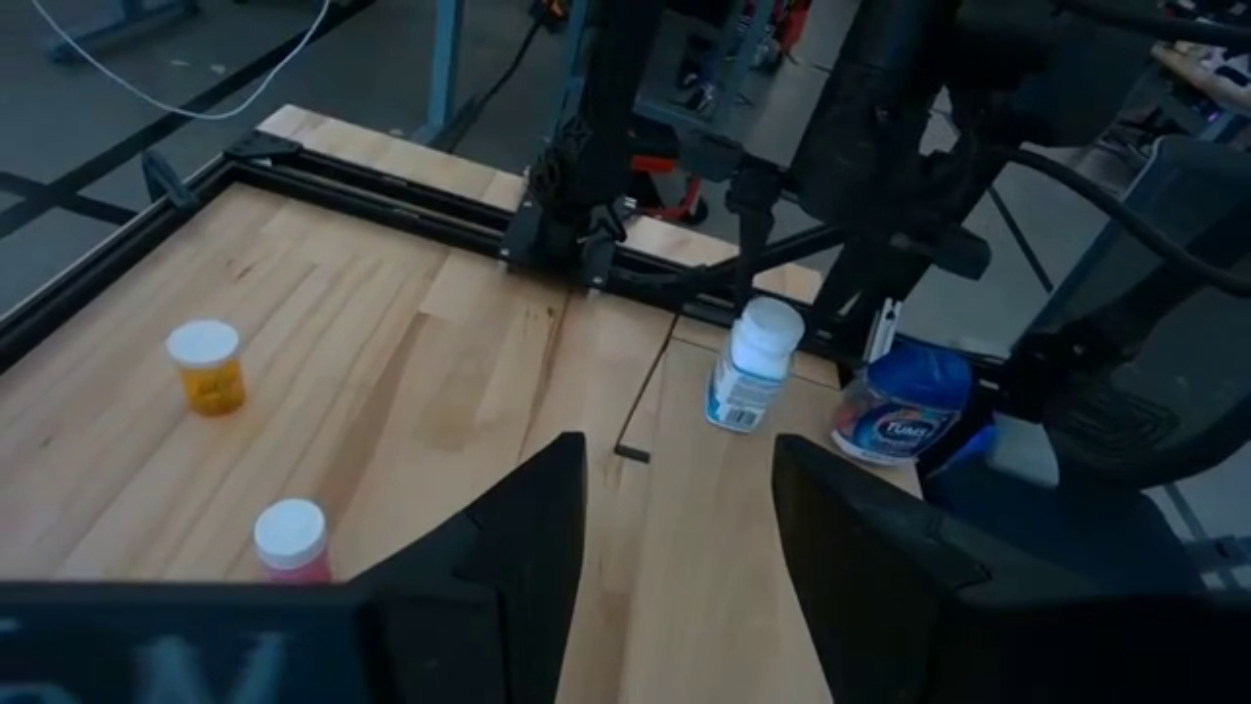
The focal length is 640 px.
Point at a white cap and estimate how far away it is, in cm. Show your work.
Location: (288, 530)
Opposite edges: (290, 499), (290, 568)
Span in pixels = 568 - 499 = 69 px
Physical span: about 4.1 cm
Distance from the camera = focal length * physical span / span in pixels = 640 * 4.1 / 69 = 38.0 cm
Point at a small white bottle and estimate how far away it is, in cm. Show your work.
Location: (753, 364)
Opposite edges: (726, 426), (782, 303)
Span in pixels = sqrt((782 - 726)^2 + (426 - 303)^2) = 135 px
Physical span: about 9.2 cm
Distance from the camera = focal length * physical span / span in pixels = 640 * 9.2 / 135 = 43.6 cm
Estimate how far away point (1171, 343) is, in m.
1.05
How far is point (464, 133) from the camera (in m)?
2.71
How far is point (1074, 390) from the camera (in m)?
0.77
